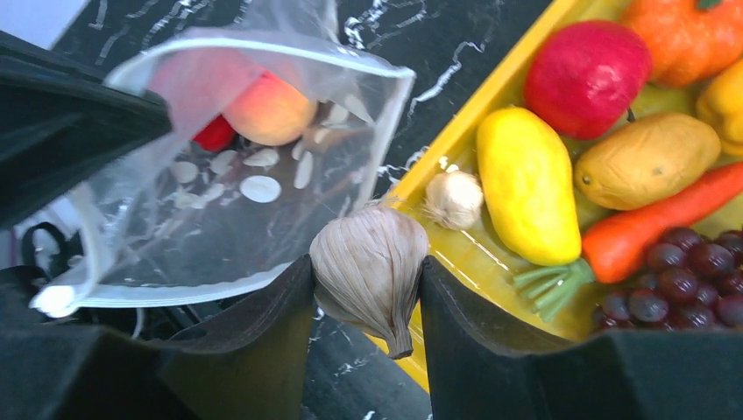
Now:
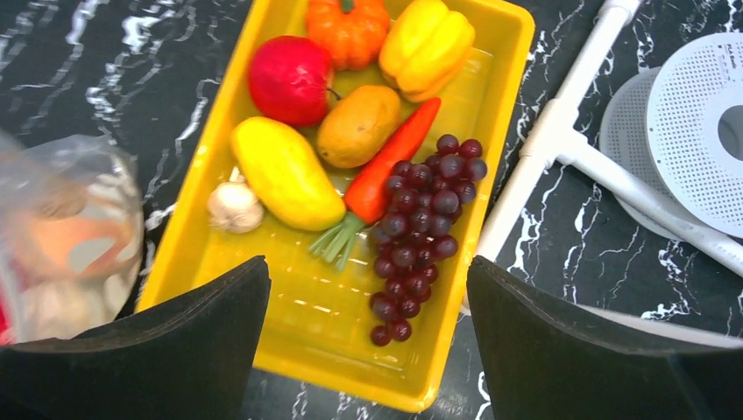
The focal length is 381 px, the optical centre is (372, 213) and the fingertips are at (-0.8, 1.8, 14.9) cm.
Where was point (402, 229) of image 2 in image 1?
[659, 318]
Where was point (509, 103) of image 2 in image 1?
out of view
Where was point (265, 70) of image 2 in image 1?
[565, 58]
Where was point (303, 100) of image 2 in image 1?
[598, 111]
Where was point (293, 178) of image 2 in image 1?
[541, 198]
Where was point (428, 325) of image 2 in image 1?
out of view
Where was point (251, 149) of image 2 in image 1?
[506, 146]
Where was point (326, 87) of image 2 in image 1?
[630, 103]
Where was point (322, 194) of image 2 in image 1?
[566, 229]
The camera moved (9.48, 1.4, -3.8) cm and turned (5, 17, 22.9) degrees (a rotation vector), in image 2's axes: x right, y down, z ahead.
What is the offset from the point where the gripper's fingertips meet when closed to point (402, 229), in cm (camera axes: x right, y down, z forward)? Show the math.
Same point in image 1: (659, 318)
Lens distortion: small
With the camera's turn undone = (659, 318) rotated by (-5, -17, -22.9) degrees = (536, 251)
Shift in x = 536 - 402 = 134 px
Pixels from centre = 536 - 372 = 164 px
Depth = (focal length × move right - pixels from centre × move ahead) / shift = (381 × 9.48 - 164 × (-3.8)) / 134 = (3611.88 - (-623.2)) / 134 = 4235.08 / 134 = 31.6 cm
Right of the camera = (x - centre x) × depth / focal length = (402 - 372) × 31.6 / 381 = 2.5 cm
Down from the camera = (y - centre y) × depth / focal length = (229 - 213) × 31.6 / 381 = 1.3 cm
Offset = (right, down, depth) - fingertips = (2.5, 1.3, 31.6) - (-0.8, 1.8, 14.9) = (3.3, -0.5, 16.7) cm
Between the fingers? no
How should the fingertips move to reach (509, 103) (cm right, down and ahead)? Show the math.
Same point in image 1: out of view, so can't triangulate
Depth by eye ≈ 33.9 cm
Right of the camera ≈ 12.3 cm
Down from the camera ≈ -9.9 cm
Offset = (right, down, depth) - fingertips = (12.3, -9.9, 33.9) - (-0.8, 1.8, 14.9) = (13.1, -11.7, 19.0) cm
Between the fingers? no
